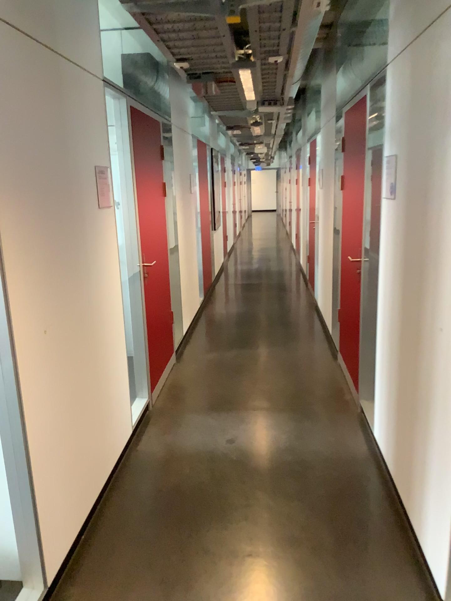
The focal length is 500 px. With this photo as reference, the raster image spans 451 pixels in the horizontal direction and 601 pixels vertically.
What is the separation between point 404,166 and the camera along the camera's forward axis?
7.06 ft

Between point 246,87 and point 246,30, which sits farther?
point 246,87

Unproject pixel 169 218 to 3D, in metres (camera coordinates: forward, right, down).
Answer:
(4.53, -0.50, -0.69)

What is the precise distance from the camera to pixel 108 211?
2836 millimetres

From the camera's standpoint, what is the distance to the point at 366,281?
322 cm

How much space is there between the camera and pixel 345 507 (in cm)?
249

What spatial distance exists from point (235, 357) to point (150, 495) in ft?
7.11

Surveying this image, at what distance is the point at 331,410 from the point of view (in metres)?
3.54

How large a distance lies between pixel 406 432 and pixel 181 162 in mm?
3504

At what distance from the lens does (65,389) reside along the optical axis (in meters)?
2.12

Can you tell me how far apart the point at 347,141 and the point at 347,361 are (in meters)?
1.74

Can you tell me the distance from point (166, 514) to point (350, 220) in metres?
2.51

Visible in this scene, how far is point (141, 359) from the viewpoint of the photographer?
11.5ft

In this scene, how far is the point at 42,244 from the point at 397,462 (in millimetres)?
1894

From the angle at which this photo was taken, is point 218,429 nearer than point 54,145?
No

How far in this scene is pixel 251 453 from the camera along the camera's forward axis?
3.03m

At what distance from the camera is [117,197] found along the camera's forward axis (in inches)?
124

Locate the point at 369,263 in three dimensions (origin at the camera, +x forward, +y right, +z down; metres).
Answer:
(3.17, 0.92, -0.20)

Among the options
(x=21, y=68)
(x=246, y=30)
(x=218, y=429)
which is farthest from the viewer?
(x=218, y=429)

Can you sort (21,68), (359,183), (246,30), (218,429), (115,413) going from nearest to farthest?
(21,68), (246,30), (115,413), (218,429), (359,183)

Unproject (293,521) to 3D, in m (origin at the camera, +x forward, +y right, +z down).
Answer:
(2.41, 0.33, 1.10)

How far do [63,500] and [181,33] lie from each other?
2249mm
